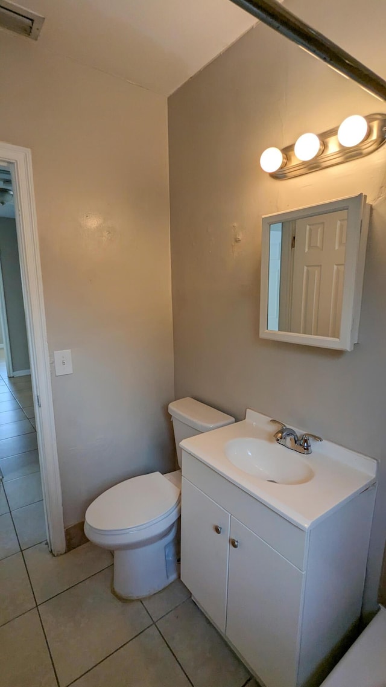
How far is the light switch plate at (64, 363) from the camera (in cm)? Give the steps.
Opposite edges: (62, 350), (62, 376)
Real span ≈ 13.5 cm
Apparent span = 376 − 350 = 26 px
Focal length ≈ 320 px
Distance from the camera = focal length × real span / apparent span = 320 × 13.5 / 26 = 166.2 cm
